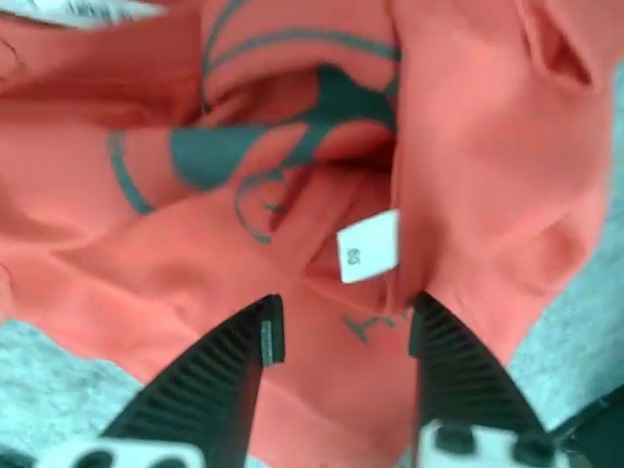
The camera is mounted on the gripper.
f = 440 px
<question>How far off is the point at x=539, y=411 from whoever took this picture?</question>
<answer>9.2 in</answer>
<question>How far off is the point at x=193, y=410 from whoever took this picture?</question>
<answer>3.5 in</answer>
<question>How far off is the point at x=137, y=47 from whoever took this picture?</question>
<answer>5.1 in</answer>
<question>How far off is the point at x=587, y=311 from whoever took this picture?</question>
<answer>7.9 in</answer>
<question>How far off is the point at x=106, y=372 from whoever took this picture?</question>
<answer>8.1 in</answer>
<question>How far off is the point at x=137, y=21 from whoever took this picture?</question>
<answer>5.0 in</answer>
